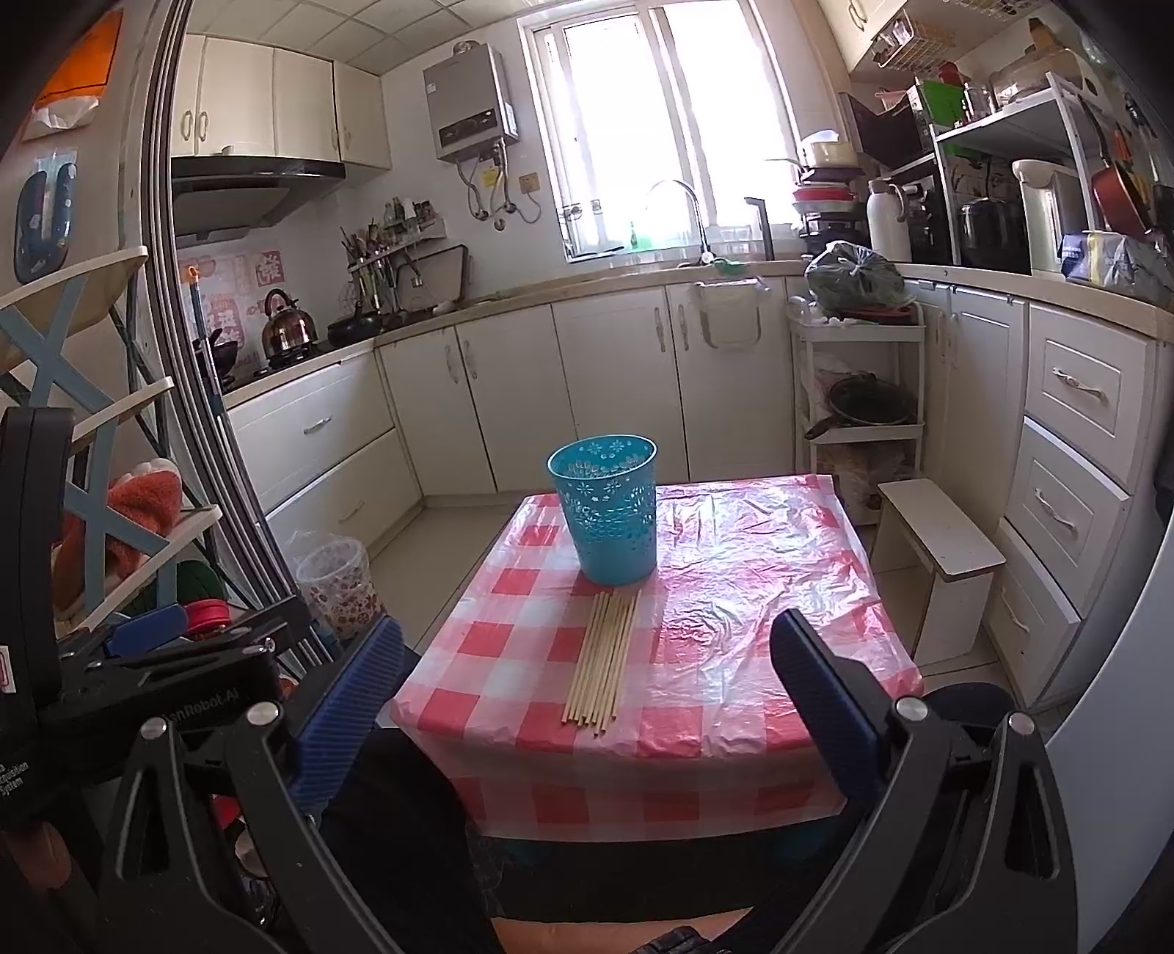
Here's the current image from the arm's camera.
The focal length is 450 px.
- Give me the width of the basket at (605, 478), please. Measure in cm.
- 10.9 centimeters
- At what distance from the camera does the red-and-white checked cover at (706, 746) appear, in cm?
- 32.9 centimeters
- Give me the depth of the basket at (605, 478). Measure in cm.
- 48.6 centimeters
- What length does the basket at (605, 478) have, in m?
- 0.196 meters
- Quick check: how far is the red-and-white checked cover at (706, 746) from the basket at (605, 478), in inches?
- 11.4 inches
